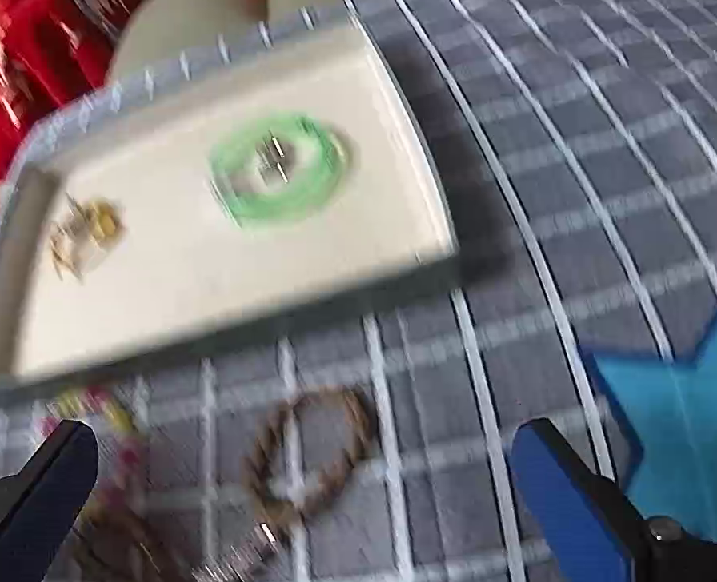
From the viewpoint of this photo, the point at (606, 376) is 173 mm away.
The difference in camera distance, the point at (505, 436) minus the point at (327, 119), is -116 mm.
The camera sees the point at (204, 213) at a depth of 273 mm.
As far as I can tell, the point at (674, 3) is 277 mm from the camera.
